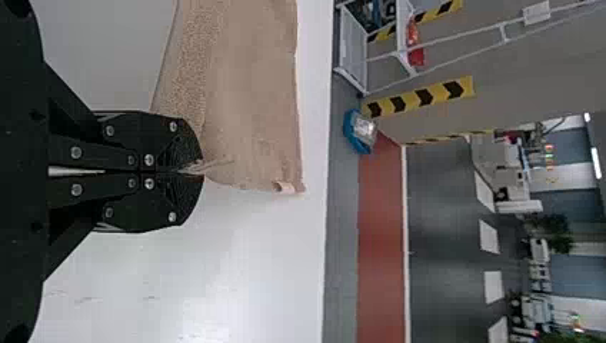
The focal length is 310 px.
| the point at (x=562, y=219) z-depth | 10.95 m |
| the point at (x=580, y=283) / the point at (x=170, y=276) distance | 14.30 m |
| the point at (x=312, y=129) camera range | 0.51 m |
